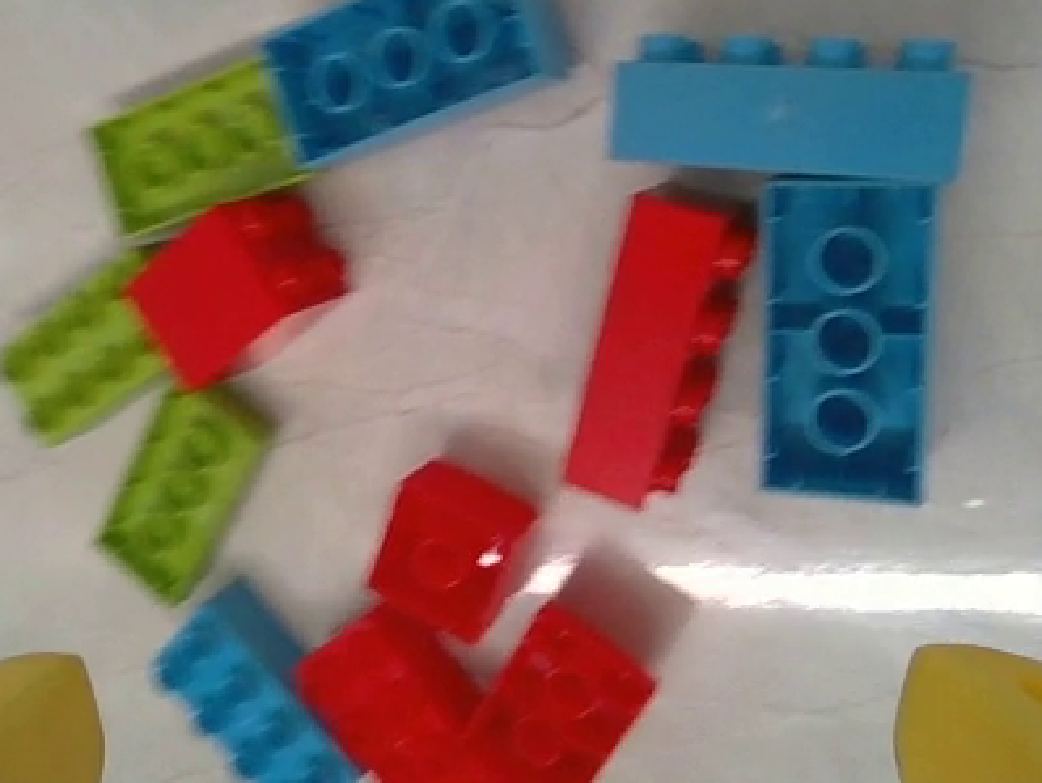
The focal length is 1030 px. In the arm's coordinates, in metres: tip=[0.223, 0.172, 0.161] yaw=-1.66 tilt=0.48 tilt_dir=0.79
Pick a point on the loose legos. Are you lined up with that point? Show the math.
Loose legos: at (661, 339)
Spot straight below the gripper: (743, 371)
Gap right in the image ≈ -0.011 m
Gap up in the image ≈ 0.012 m
Image right, in the arm's axes = (cos(yaw), sin(yaw)) = (cos(-1.66), sin(-1.66)) = (-0.089, -0.996)
Image up, in the arm's axes = (-sin(yaw), cos(yaw)) = (0.996, -0.089)
Move = gap right × image right + gap up × image up = -0.011 × (-0.089, -0.996) + 0.012 × (0.996, -0.089) = (0.013, 0.010) m
Goal = tip + move = (0.223, 0.172) + (0.013, 0.010) = (0.236, 0.182) m
Length of the move = √(0.013² + 0.010²) = 0.016 m
Lined up (within 0.02 m)? 0.016 < 0.02, so yes
